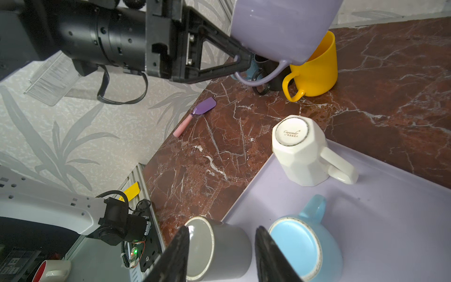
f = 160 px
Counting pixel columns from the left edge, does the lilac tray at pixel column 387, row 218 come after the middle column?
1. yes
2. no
1

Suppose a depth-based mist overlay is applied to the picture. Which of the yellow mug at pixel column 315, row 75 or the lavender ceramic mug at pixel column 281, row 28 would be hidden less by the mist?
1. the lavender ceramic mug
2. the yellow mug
1

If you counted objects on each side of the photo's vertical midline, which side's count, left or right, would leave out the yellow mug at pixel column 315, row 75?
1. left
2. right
1

